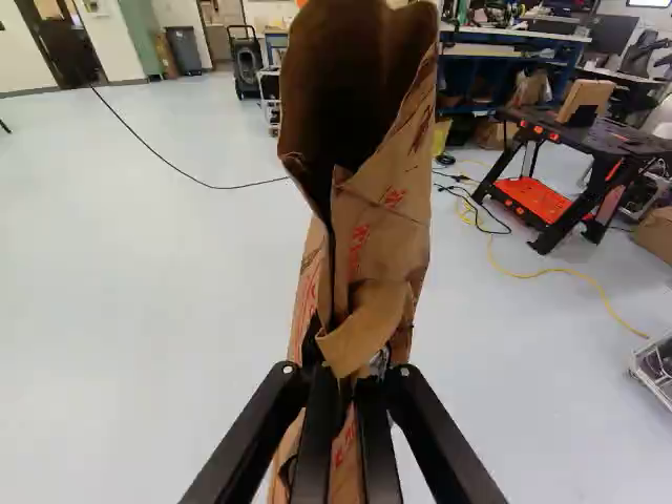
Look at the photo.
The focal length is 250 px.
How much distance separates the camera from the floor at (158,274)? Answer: 1.30 m.
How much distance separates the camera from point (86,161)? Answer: 2.23 m.
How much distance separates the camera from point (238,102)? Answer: 3.82 m.
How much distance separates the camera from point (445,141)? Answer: 2.76 m.
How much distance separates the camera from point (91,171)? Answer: 2.09 m.
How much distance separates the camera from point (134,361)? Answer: 0.97 m.
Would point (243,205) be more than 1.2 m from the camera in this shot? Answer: Yes.
